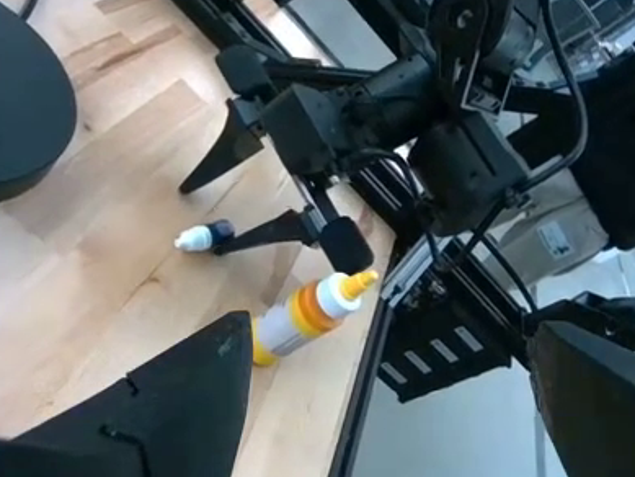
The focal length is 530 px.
sideways move needed to align with the white cap near (193, 240) in mm? Roughly is fine. Just the number. Use signs: + is left.
=> +122
